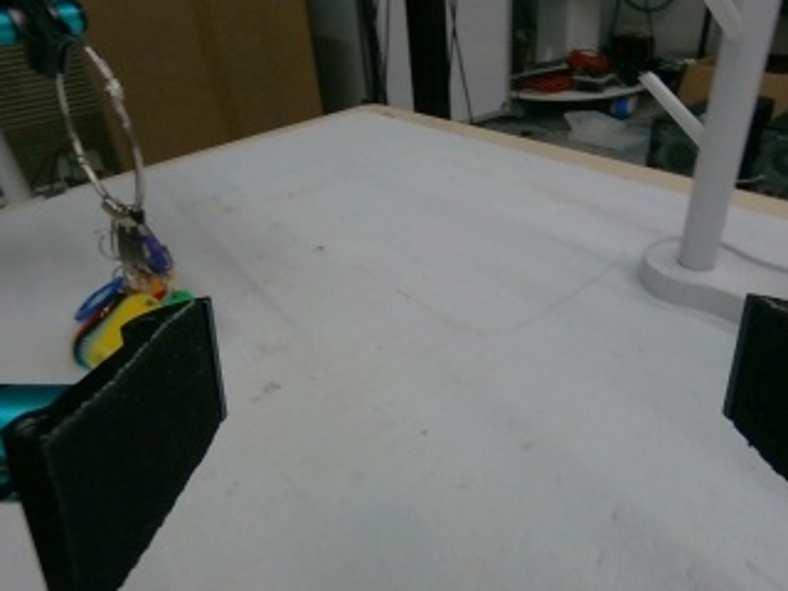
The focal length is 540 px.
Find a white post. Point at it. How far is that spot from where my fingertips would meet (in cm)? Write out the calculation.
Where the fingertips would meet: at (458, 326), depth ≈ 11.2 cm
White post: at (744, 52), depth ≈ 24.0 cm
Forward = object depth - fingertip depth = 24.0 - 11.2 = 12.8 cm
Right of the fingertips ≈ 14.0 cm
Down from the fingertips ≈ -11.6 cm
Total distance = sqrt(forward^2 + right^2 + down^2) = sqrt(12.8^2 + 14.0^2 + (-11.6)^2) = 22.2 cm
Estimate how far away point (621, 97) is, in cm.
260.9
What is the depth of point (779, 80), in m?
2.002
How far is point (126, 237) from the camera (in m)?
0.294
